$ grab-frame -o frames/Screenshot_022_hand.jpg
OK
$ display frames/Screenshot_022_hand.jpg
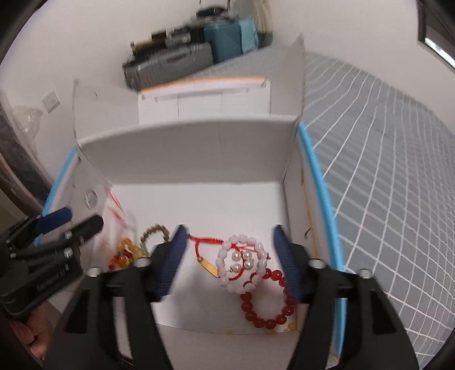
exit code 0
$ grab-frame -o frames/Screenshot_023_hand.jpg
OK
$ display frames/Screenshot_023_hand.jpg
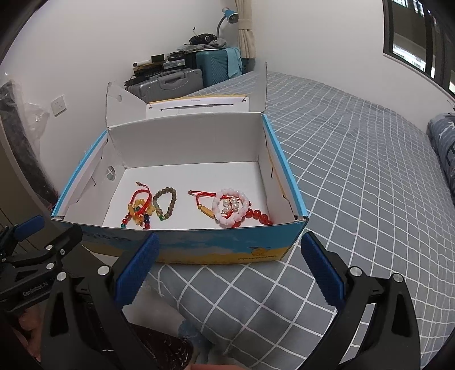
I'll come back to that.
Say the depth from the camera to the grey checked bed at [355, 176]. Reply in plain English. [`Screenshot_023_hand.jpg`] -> 14 in.
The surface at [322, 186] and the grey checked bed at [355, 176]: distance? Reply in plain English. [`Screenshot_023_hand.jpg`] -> Straight line: 5 in.
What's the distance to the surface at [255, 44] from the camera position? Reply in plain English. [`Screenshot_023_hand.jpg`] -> Roughly 41 in.
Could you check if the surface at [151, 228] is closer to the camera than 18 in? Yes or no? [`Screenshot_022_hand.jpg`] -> yes
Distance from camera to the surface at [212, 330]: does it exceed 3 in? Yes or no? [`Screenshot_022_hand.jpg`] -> yes
